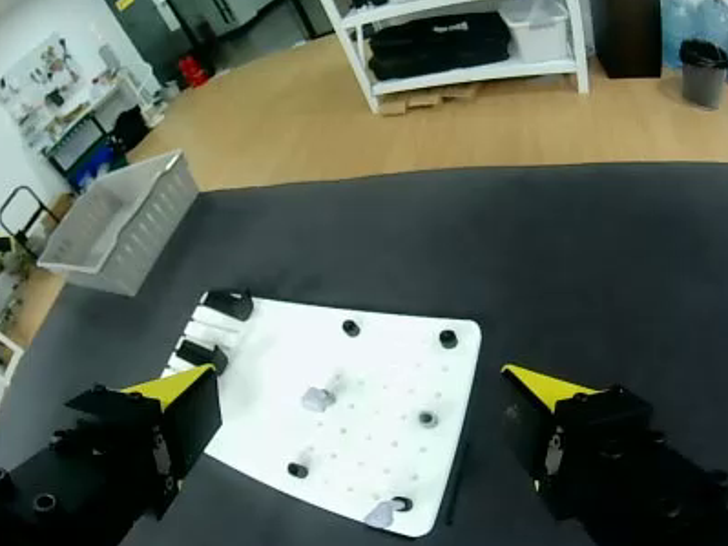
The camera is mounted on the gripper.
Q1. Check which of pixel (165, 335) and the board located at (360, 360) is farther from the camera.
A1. pixel (165, 335)

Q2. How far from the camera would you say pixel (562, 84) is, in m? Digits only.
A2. 1.603

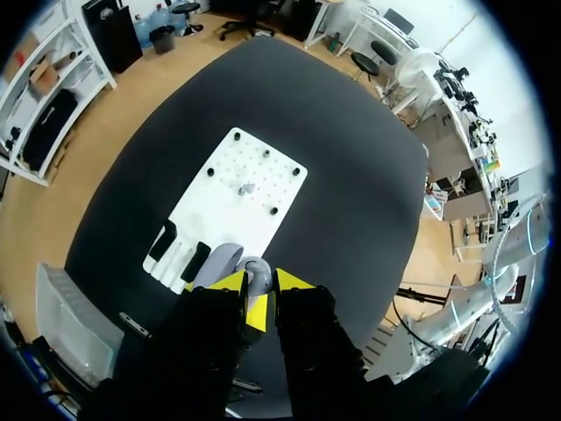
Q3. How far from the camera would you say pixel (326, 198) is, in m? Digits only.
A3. 0.331

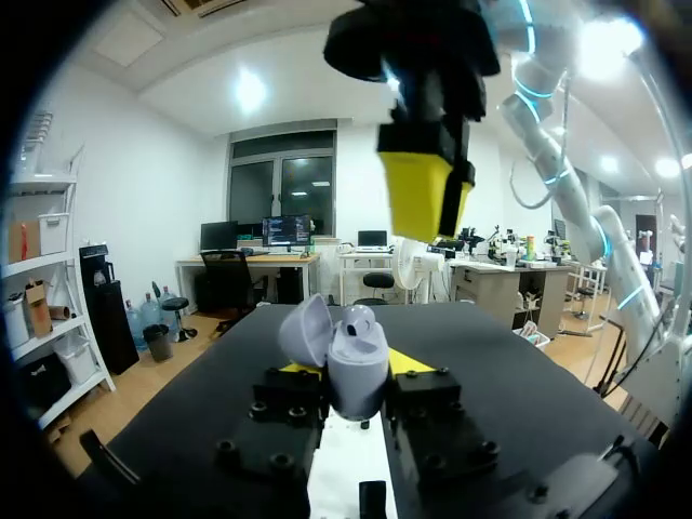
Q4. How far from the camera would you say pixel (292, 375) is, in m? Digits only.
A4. 0.081

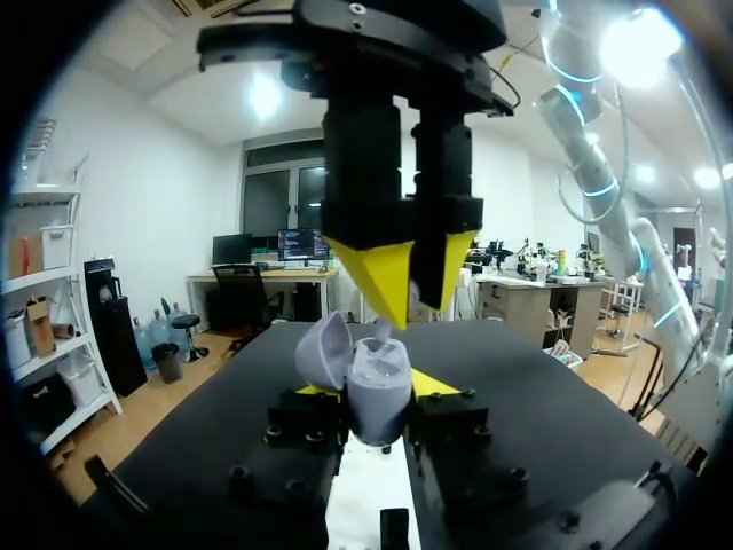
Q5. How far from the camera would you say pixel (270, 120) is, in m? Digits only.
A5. 2.187

